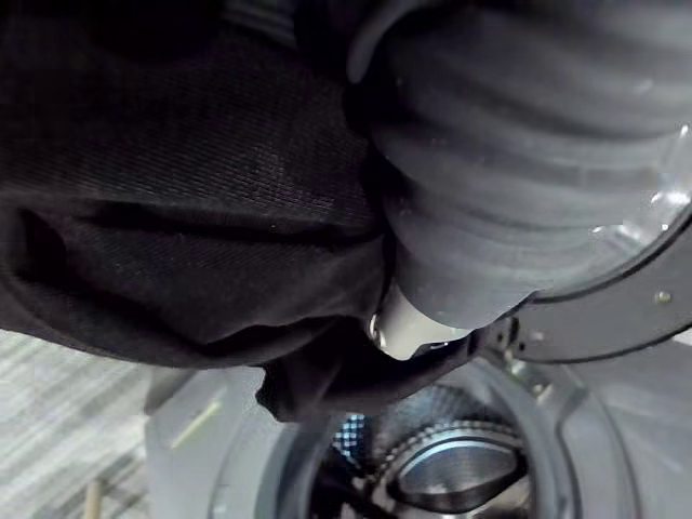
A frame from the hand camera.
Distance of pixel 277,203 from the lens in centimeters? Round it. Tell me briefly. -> I'd estimate 7 cm.
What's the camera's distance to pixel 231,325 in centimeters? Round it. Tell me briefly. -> Roughly 8 cm.
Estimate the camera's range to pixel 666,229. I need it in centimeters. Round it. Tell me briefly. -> Estimated at 25 cm.
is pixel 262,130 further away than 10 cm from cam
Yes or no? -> no
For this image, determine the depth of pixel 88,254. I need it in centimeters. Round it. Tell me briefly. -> About 7 cm.
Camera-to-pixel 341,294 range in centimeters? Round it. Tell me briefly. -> Roughly 8 cm.
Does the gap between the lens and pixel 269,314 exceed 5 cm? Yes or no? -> yes
